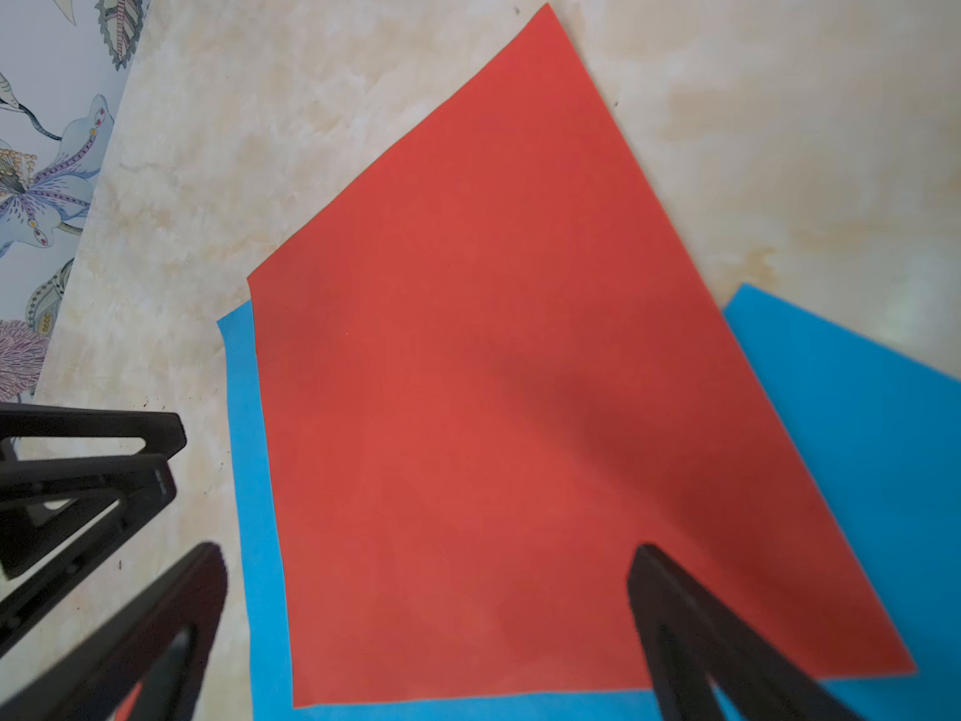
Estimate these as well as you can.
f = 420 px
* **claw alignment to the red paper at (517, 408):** 0.028 m right / 0.008 m up
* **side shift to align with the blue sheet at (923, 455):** 0.100 m right
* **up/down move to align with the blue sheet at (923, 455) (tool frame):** 0.030 m up
